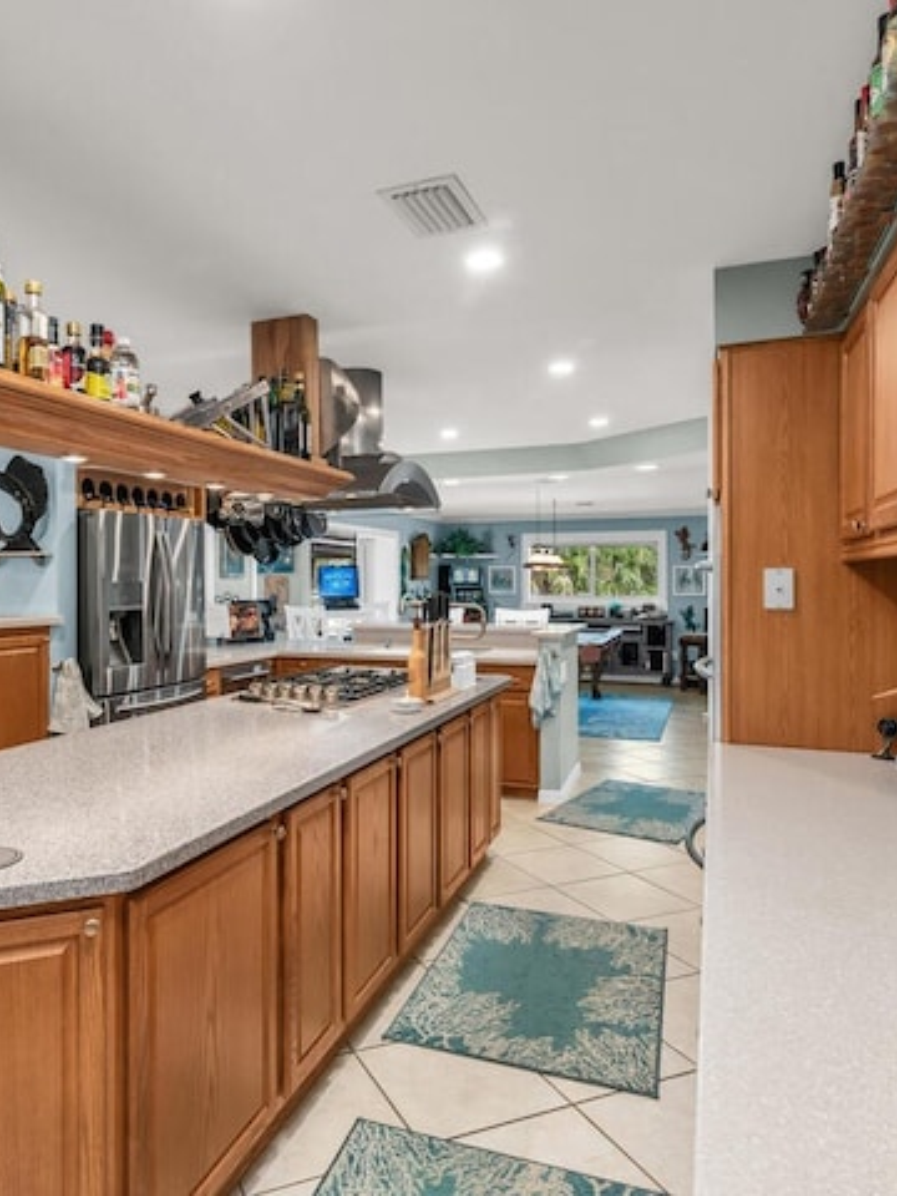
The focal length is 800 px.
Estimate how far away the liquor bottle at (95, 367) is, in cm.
227.1
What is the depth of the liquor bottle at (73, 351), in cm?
222.4
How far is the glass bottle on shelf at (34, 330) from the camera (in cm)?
199.6
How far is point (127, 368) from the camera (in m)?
2.34
